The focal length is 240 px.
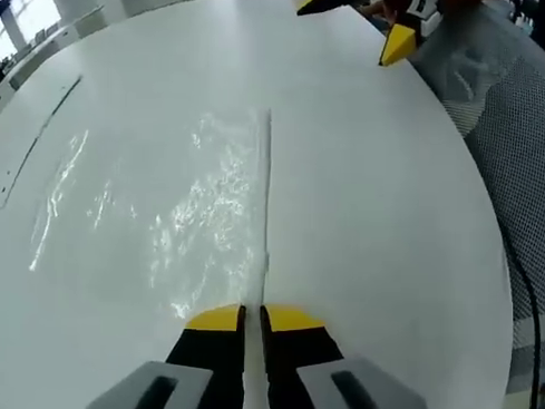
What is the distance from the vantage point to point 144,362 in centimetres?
11.3

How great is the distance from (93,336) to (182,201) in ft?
0.43

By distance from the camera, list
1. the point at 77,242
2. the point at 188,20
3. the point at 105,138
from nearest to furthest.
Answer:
the point at 77,242 < the point at 105,138 < the point at 188,20

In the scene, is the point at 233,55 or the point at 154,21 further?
the point at 154,21

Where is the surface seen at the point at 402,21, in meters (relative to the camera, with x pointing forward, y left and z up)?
(0.153, -0.134, 0.175)

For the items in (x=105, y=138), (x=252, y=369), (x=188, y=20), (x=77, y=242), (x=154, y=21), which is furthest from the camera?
(x=154, y=21)

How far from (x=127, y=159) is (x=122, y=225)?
0.07 metres

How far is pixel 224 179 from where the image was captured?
0.18m

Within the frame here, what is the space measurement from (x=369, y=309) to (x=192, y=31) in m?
0.49

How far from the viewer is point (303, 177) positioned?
176 millimetres

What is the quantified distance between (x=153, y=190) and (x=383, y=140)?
20.4cm

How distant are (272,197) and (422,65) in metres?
0.30

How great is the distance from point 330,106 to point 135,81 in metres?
0.27

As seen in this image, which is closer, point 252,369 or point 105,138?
point 252,369

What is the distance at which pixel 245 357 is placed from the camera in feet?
0.39

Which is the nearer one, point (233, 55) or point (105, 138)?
point (105, 138)

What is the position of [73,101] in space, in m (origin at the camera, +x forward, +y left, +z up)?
(0.265, 0.334, 0.173)

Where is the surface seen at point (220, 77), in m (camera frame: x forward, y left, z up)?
(0.246, 0.059, 0.150)

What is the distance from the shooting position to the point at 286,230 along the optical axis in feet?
0.52

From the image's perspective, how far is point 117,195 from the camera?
0.566 ft

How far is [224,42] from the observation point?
0.30 meters

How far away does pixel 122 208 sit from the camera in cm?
16.6

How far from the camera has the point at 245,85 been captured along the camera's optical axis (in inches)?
9.25
